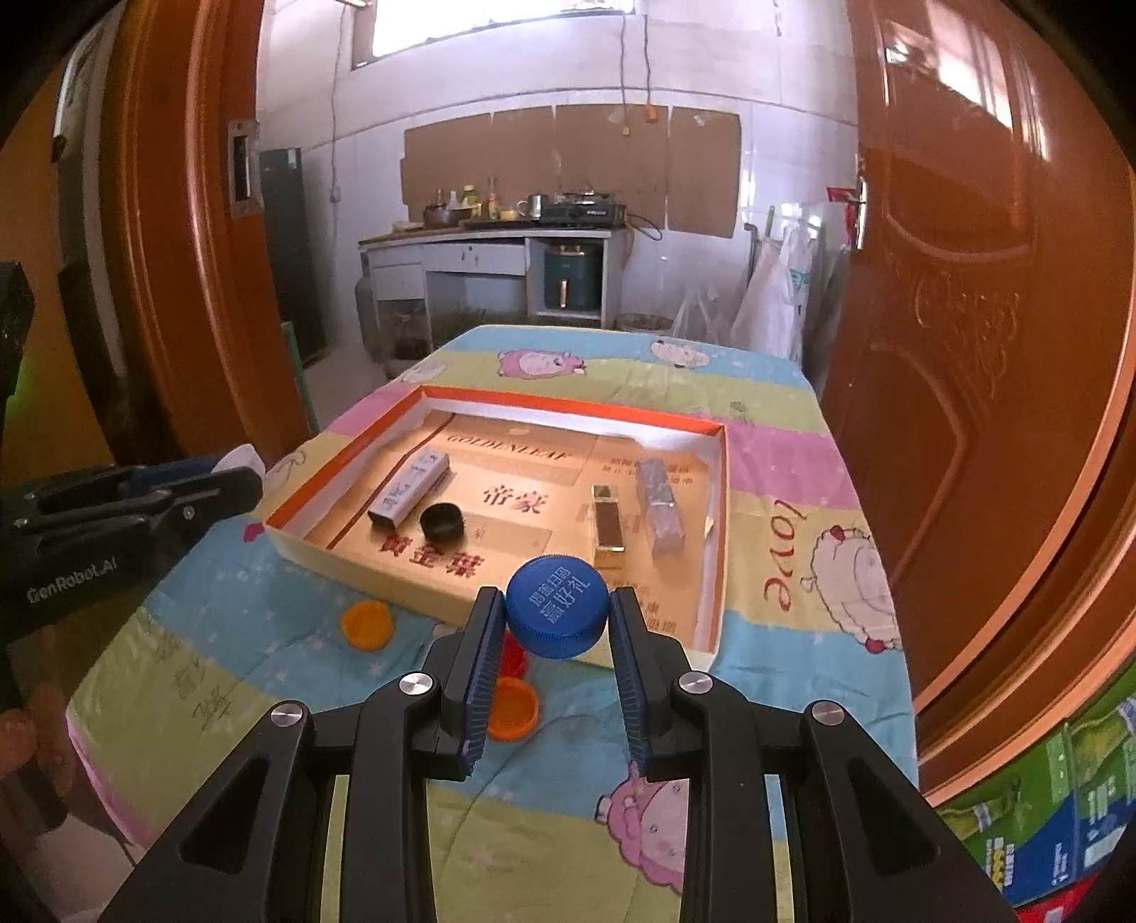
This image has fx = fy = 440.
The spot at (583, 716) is 0 inches above the table.
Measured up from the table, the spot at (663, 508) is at 1 inch.
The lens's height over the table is 8 inches.
